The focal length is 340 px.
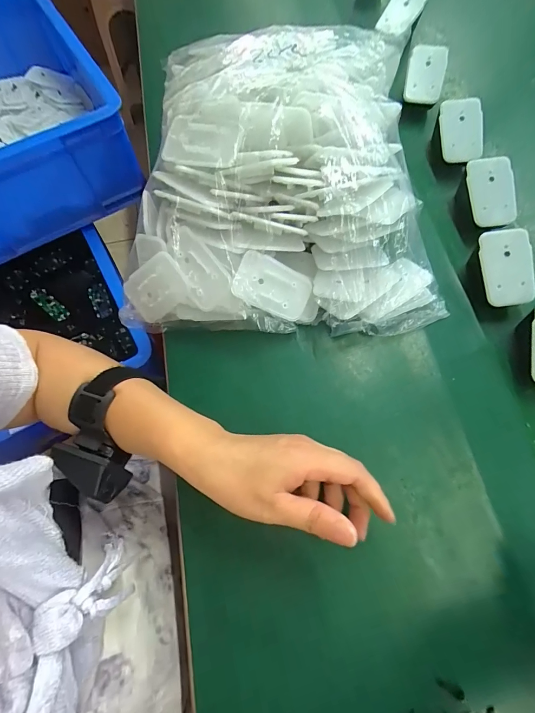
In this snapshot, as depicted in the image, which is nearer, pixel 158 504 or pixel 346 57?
pixel 346 57

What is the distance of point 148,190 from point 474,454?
36.3 centimetres

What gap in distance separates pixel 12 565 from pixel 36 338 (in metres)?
0.183

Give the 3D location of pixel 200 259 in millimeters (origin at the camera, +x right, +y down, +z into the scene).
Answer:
(-58, -83, 292)

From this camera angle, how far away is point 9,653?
17.6 centimetres

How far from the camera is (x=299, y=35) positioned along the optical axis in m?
0.305

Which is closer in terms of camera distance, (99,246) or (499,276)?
(499,276)

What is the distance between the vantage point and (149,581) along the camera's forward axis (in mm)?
305

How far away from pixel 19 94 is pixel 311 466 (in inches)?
27.90

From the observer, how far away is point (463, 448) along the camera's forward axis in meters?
0.288

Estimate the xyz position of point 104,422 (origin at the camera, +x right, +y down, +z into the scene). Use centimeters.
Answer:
(-12.6, 5.1, 26.1)

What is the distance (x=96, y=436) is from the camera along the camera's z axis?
26.9cm

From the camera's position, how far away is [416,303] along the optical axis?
0.306 metres

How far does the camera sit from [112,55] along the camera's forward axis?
3.884 feet

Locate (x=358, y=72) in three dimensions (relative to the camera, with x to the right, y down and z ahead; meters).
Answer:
(0.082, -0.255, 0.304)

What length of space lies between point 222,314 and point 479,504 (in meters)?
0.266

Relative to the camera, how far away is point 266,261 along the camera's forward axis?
300mm

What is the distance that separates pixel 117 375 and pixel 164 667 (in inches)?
9.80

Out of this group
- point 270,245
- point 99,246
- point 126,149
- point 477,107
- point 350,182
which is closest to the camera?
point 350,182

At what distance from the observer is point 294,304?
0.311m

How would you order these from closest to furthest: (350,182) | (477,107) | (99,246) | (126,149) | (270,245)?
(350,182), (270,245), (477,107), (126,149), (99,246)

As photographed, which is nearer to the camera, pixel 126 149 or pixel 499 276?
pixel 499 276

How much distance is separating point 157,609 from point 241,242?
0.333 m
